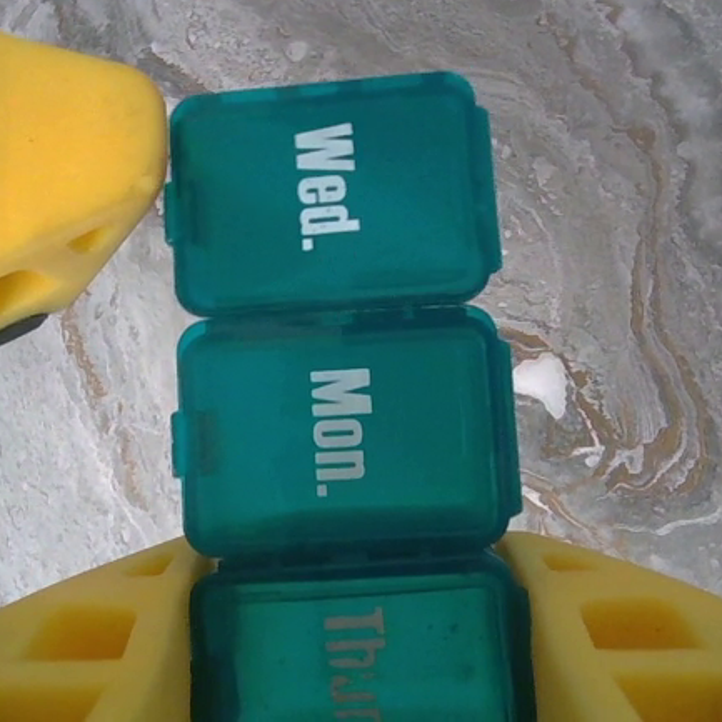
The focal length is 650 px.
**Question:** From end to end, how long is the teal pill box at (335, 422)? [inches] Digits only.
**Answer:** 1.6

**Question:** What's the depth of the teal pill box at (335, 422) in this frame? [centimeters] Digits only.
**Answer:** 7.6

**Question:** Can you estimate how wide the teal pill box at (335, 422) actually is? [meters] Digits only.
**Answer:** 0.027

